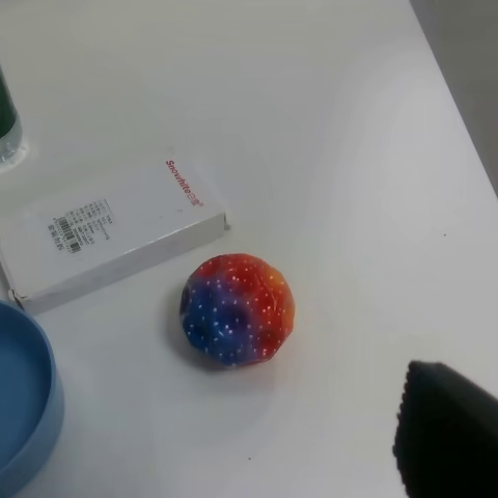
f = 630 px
Give the depth of the ball relative to the camera.
Options: 22.5 in | 8.6 in | 13.9 in
13.9 in

What's the minimum gripper opening that fits around the ball?
Options: 2.7 in | 1.2 in
2.7 in

